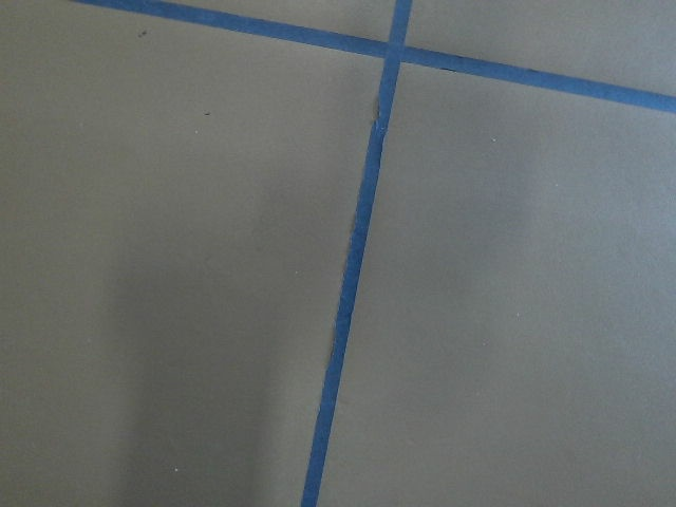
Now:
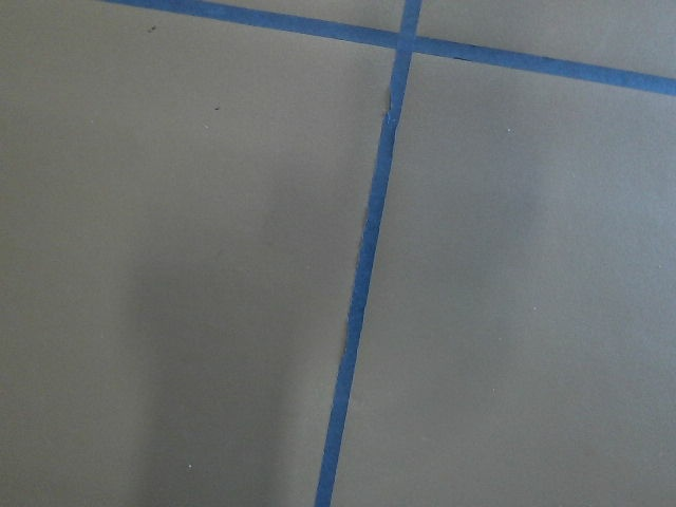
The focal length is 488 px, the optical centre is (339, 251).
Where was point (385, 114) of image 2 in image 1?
[373, 122]
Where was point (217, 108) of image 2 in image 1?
[206, 113]
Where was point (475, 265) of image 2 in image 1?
[461, 272]
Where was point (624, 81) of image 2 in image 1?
[606, 94]
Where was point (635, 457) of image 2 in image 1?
[614, 460]
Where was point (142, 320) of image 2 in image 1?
[129, 324]
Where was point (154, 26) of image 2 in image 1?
[145, 31]
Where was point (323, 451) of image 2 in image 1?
[309, 455]
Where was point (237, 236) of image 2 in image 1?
[225, 240]
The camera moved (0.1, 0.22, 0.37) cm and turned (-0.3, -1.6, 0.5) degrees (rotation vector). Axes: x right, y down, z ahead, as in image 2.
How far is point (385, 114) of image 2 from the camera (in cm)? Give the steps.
In image 1: (373, 122)
Lens distortion: small
Corrected for the turn = (373, 122) rotated by (0.3, 1.6, -0.5) degrees = (386, 119)
Disparity in y = 119 - 114 = 5 px, too small to triangulate
Estimated depth ≈ 30.7 cm
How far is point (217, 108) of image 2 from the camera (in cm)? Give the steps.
In image 1: (206, 113)
Lens distortion: small
Corrected for the turn = (206, 113) rotated by (0.3, 1.6, -0.5) degrees = (219, 112)
Disparity in y = 112 - 108 = 4 px, too small to triangulate
Estimated depth ≈ 30.9 cm
